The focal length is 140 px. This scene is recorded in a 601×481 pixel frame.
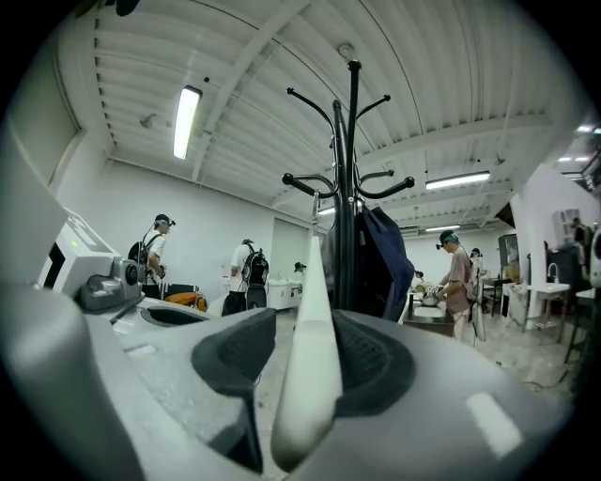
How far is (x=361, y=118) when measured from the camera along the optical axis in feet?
4.344

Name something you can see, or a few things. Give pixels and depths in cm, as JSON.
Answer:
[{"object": "dark blue garment", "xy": [384, 259], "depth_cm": 20.6}]

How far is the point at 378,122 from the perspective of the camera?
4.324 ft

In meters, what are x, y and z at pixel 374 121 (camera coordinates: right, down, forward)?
(0.887, -1.468, 1.321)

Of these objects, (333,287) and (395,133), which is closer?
(333,287)

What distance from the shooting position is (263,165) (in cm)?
236.5

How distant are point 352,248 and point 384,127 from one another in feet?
6.836

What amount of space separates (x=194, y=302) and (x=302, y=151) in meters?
2.981

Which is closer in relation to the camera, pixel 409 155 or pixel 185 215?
pixel 409 155

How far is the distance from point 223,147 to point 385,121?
234.2 cm

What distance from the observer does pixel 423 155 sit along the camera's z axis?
1.608 m

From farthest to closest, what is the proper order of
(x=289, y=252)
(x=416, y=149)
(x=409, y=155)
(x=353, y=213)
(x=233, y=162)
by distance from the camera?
(x=289, y=252) → (x=233, y=162) → (x=409, y=155) → (x=416, y=149) → (x=353, y=213)

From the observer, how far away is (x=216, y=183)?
2682mm

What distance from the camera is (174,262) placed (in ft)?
7.028

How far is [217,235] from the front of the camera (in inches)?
109.87

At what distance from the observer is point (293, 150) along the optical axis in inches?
78.32

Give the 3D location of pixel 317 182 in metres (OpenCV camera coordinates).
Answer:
(0.299, -1.091, 2.521)

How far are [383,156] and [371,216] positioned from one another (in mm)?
2082
